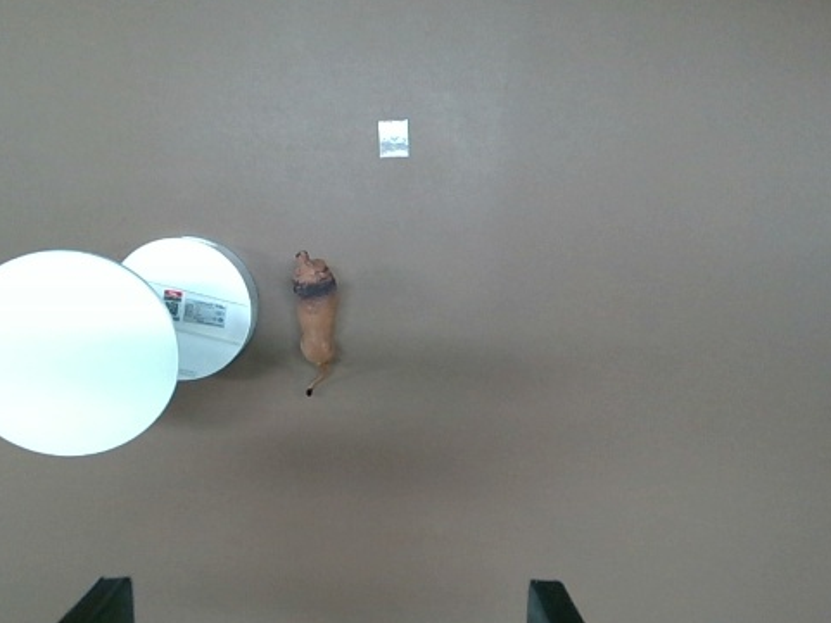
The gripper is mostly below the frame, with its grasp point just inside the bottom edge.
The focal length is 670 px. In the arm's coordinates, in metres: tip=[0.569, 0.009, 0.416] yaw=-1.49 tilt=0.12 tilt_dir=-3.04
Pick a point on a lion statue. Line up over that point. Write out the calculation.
Lion statue: pixel (318, 318)
Going straight down, the gripper lands at: (361, 312)
Error right in the image ≈ -0.033 m
Error up in the image ≈ 0.005 m
Image right, in the arm's axes = (cos(yaw), sin(yaw)) = (cos(-1.49), sin(-1.49)) = (0.081, -0.997)
Image up, in the arm's axes = (-sin(yaw), cos(yaw)) = (0.997, 0.081)
Move = error right * image right + error up * image up = -0.033 * (0.081, -0.997) + 0.005 * (0.997, 0.081) = (0.002, 0.033) m
New position = tip + move = (0.569, 0.009) + (0.002, 0.033) = (0.571, 0.042) m
Distance to move = sqrt(0.002^2 + 0.033^2) = 0.033 m
Already lined up (within 0.02 m)? 0.033 >= 0.02, so no
